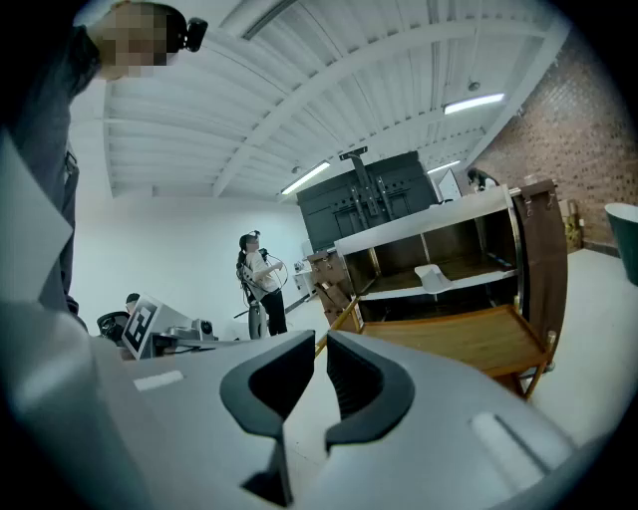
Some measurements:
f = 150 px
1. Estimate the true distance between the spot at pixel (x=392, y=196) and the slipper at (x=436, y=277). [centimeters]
82
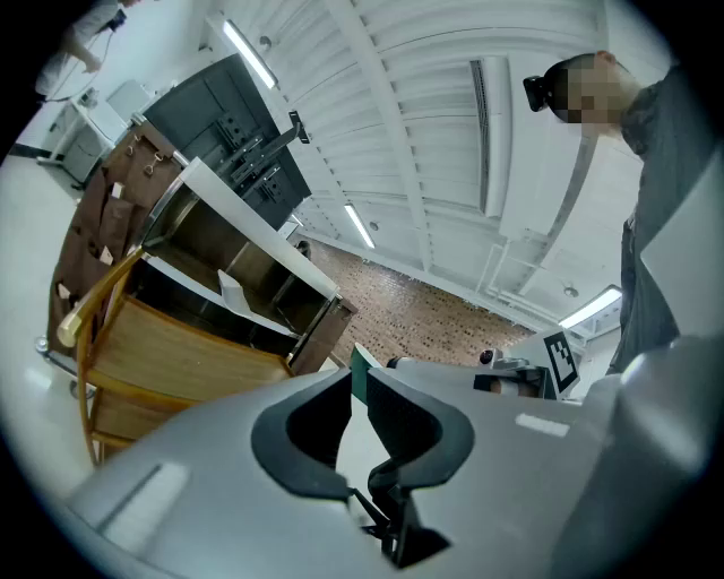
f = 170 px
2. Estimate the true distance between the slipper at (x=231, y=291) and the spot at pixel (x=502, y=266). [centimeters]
338
